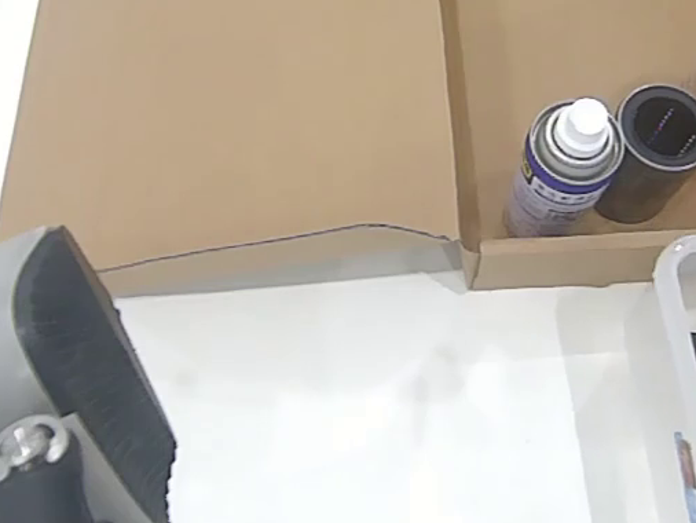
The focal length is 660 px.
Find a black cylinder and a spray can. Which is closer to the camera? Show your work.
Black cylinder: at (667, 130), depth ≈ 34.3 cm
Spray can: at (575, 139), depth ≈ 29.0 cm
Depths: 29.0 < 34.3
Closer to the camera: spray can
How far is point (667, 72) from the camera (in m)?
0.423
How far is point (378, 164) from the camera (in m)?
0.336
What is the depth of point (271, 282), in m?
0.374
